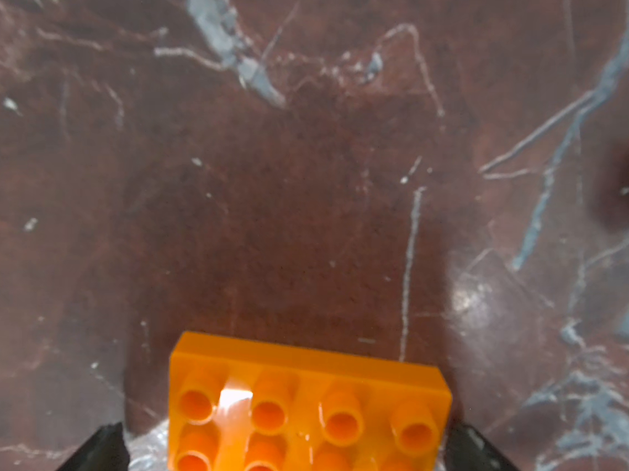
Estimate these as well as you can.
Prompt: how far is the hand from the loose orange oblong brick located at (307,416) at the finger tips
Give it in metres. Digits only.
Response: 0.015

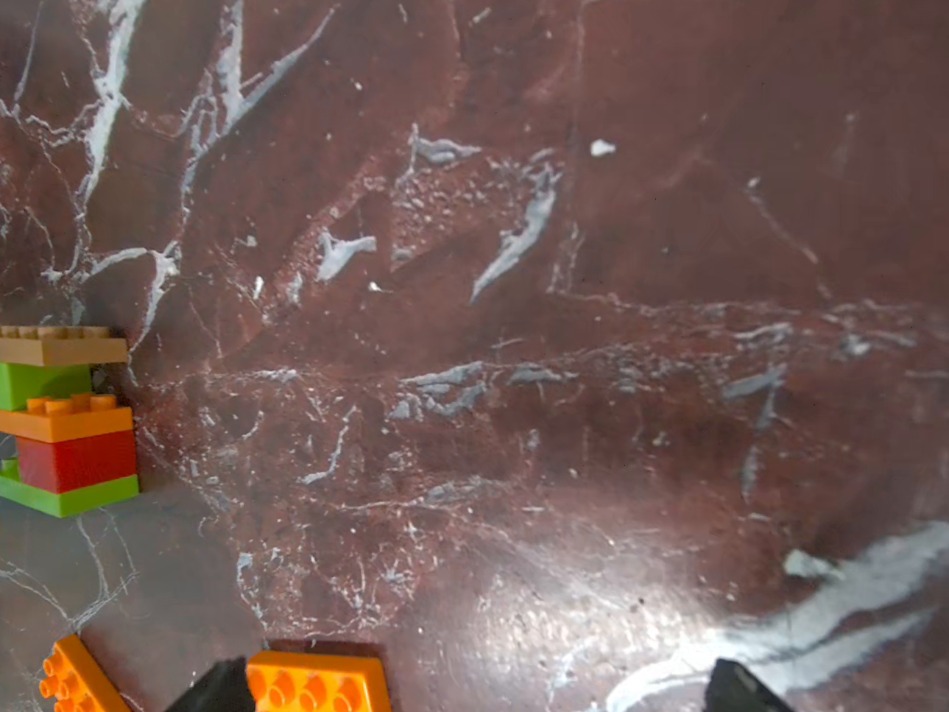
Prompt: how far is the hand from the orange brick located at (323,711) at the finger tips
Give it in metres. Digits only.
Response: 0.109

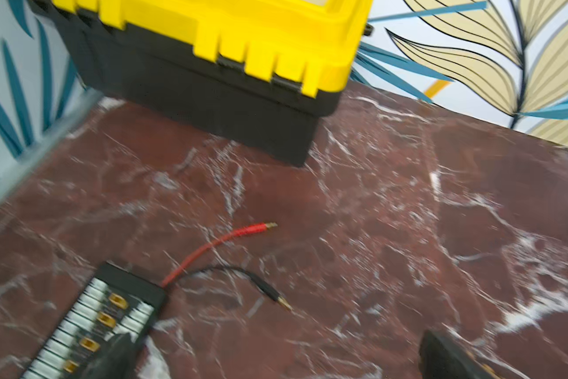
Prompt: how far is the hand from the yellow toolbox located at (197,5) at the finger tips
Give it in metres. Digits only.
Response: 0.263

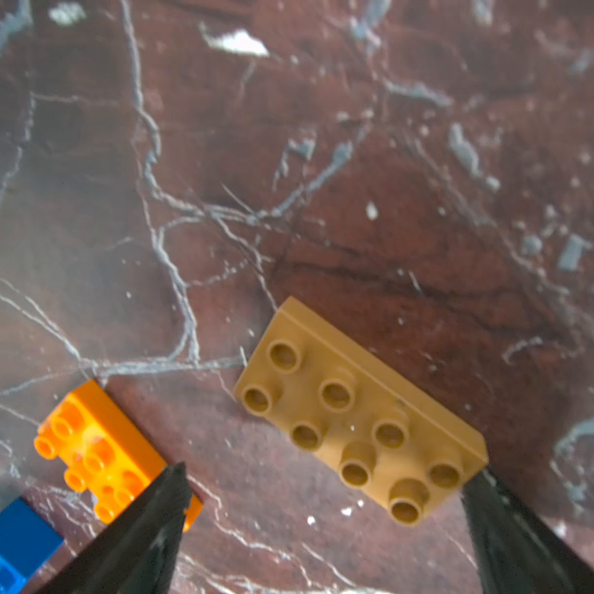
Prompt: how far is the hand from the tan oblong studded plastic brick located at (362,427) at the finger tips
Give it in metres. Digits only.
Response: 0.021

